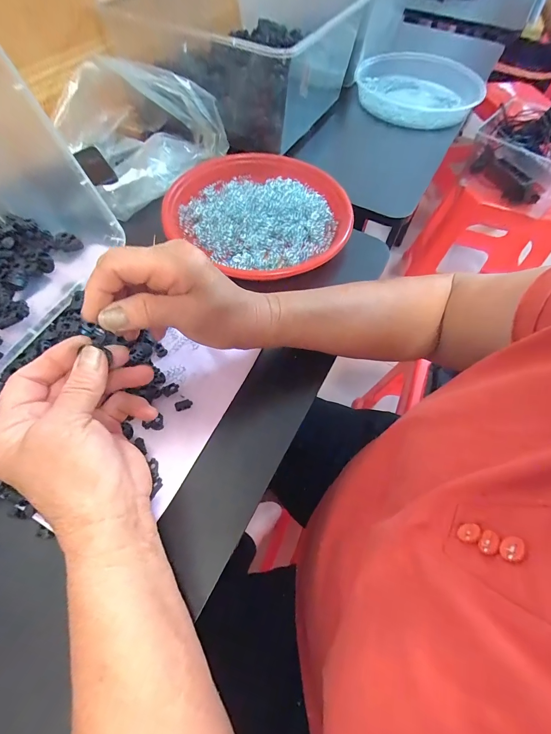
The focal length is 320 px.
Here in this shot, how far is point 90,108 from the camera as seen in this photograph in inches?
17.57

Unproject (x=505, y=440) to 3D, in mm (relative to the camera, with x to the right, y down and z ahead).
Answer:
(137, 44, 193)

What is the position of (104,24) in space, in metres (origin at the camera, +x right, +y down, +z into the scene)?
(-0.229, -0.460, 0.434)

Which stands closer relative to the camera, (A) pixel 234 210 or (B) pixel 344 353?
(B) pixel 344 353

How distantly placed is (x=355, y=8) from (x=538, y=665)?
811 millimetres

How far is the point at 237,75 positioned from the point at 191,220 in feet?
0.75

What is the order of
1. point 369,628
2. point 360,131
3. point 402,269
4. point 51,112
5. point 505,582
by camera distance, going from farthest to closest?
point 402,269 > point 360,131 > point 51,112 > point 369,628 > point 505,582

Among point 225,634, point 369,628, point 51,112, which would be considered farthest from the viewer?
point 51,112

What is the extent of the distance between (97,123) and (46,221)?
19.8 cm

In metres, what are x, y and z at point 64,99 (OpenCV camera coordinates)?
(-0.269, -0.341, 0.413)

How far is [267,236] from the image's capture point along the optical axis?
0.40 meters

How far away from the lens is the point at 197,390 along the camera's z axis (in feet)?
1.04

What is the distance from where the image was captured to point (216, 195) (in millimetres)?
441

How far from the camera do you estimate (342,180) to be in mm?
752

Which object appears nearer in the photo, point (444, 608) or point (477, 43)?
point (444, 608)

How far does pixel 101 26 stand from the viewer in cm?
43.5

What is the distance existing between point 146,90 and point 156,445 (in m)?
0.48

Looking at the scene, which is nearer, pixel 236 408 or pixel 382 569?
pixel 382 569

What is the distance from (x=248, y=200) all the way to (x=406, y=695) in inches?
18.17

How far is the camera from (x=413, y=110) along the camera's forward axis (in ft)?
1.86

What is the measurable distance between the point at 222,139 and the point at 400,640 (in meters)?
0.59

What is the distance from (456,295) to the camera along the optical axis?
309mm

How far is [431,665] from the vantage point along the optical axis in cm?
15.6
